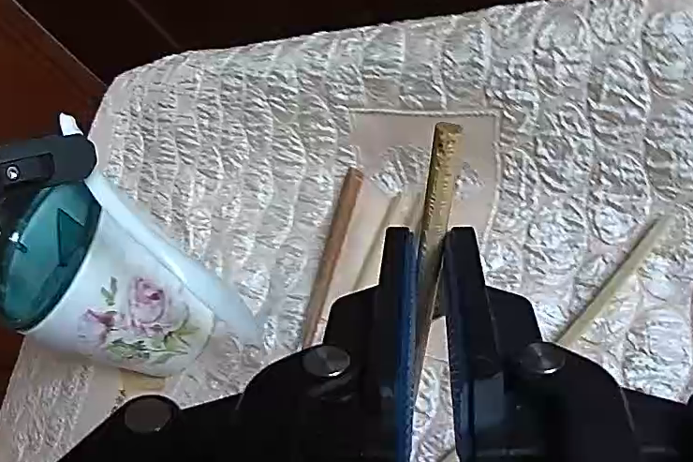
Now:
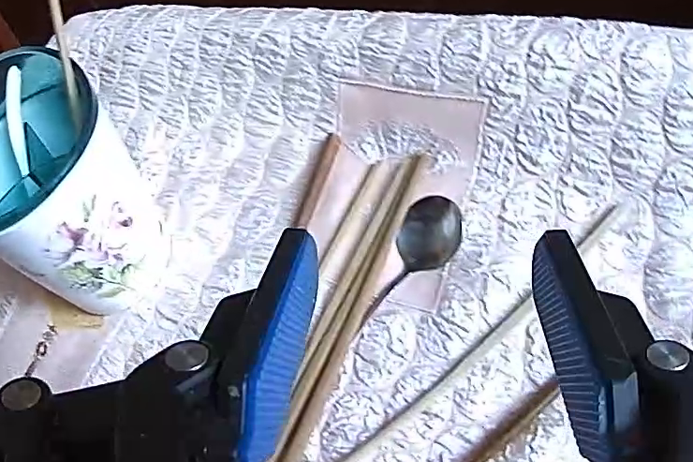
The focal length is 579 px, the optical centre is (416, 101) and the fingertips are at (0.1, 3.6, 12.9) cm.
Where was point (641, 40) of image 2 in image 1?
[663, 11]
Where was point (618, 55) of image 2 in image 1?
[638, 35]
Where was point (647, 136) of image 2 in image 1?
[685, 130]
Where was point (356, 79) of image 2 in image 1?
[365, 106]
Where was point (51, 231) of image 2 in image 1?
[79, 320]
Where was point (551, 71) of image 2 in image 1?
[562, 68]
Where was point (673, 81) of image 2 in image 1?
out of view
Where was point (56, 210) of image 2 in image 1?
[78, 300]
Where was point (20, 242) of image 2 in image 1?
[54, 333]
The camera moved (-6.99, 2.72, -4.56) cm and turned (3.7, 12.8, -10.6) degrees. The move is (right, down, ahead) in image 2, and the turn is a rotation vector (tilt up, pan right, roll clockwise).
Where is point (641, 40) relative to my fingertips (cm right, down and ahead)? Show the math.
Same point in image 1: (663, 11)
Lens distortion: large, but it has little effect on this depth
With the camera's turn undone = (663, 11) rotated by (-3.7, -12.8, 10.6) degrees = (529, 86)
Shift in x = 529 − 641 = -112 px
Pixels from centre = 529 − 416 = 113 px
Depth = (focal length × move right − pixels from centre × move ahead) / shift = (579 × (-6.99) − 113 × (-4.56)) / (-112) = (-4047.21 − (-515.28)) / (-112) = -3531.93 / (-112) = 31.5 cm
Right of the camera ≈ 13.0 cm
Down from the camera ≈ -3.5 cm
Offset = (right, down, depth) − fingertips = (13.0, -3.5, 31.5) − (0.1, 3.6, 12.9) = (12.9, -7.1, 18.6) cm
Between the fingers? no
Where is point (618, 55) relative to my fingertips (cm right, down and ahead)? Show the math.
Same point in image 1: (638, 35)
Lens distortion: small
With the camera's turn undone = (638, 35) rotated by (-3.7, -12.8, 10.6) degrees = (504, 103)
Shift in x = 504 − 618 = -114 px
Pixels from centre = 504 − 416 = 88 px
Depth = (focal length × move right − pixels from centre × move ahead) / shift = (579 × (-6.99) − 88 × (-4.56)) / (-114) = (-4047.21 − (-401.28)) / (-114) = -3645.93 / (-114) = 32.0 cm
Right of the camera ≈ 11.7 cm
Down from the camera ≈ -2.6 cm
Offset = (right, down, depth) − fingertips = (11.7, -2.6, 32.0) − (0.1, 3.6, 12.9) = (11.6, -6.2, 19.1) cm
Between the fingers? no
